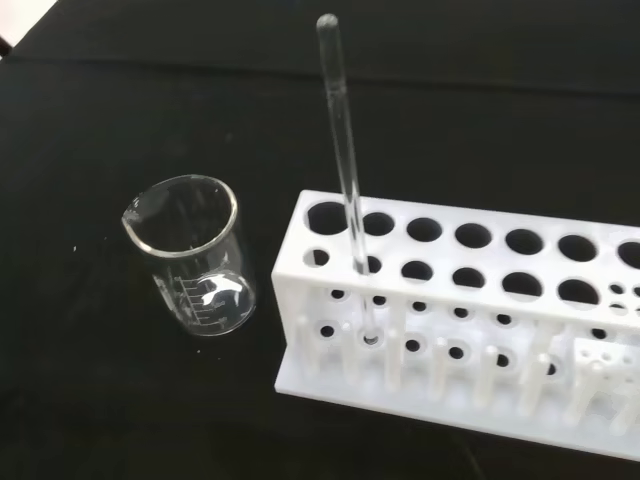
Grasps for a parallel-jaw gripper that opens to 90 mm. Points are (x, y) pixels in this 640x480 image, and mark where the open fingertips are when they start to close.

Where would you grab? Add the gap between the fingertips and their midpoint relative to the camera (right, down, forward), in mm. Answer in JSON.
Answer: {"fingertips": [[124, 271], [259, 222]], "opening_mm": 90, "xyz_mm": [-83, 3, 394]}

